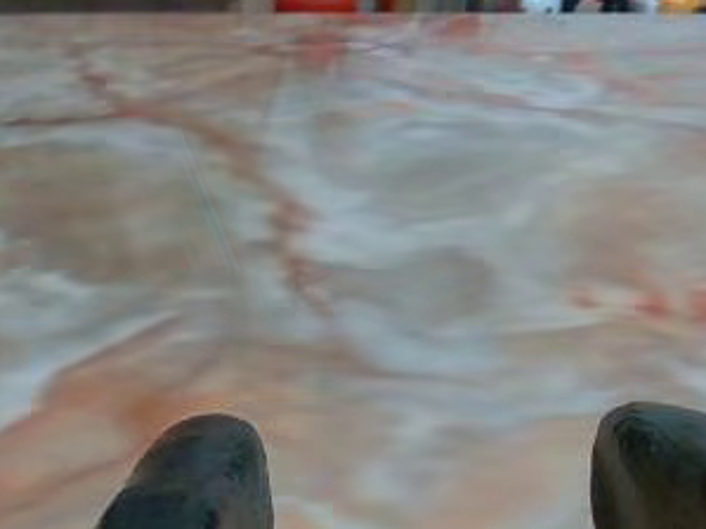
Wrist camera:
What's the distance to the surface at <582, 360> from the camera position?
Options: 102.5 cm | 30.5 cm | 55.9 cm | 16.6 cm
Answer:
30.5 cm
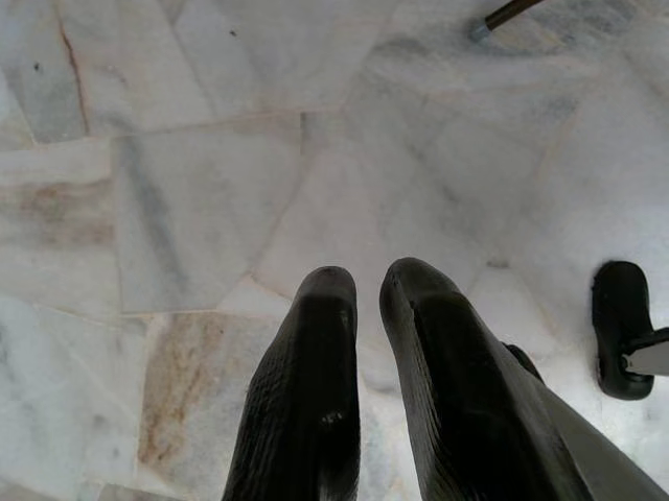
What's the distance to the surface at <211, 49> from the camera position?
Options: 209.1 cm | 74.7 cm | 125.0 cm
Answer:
74.7 cm
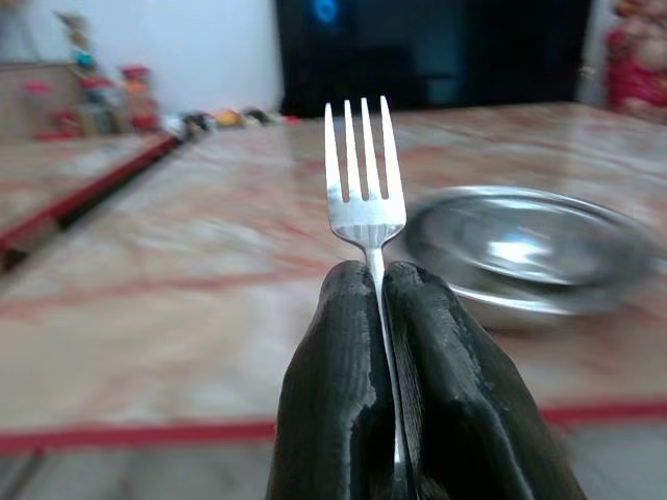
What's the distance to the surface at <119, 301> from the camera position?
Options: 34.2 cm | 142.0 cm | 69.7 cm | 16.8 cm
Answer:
34.2 cm
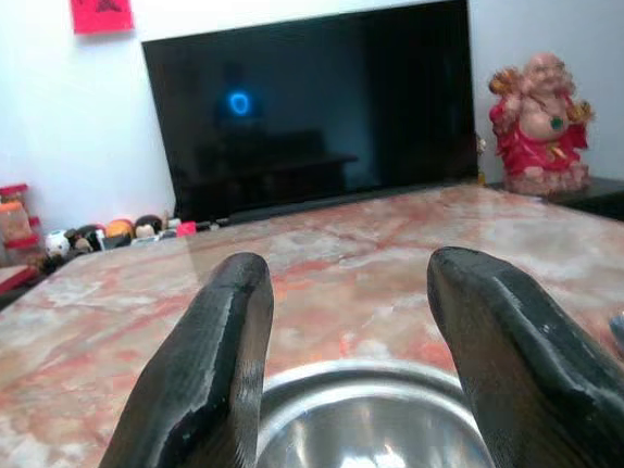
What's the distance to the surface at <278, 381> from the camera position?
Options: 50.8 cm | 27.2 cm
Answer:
27.2 cm
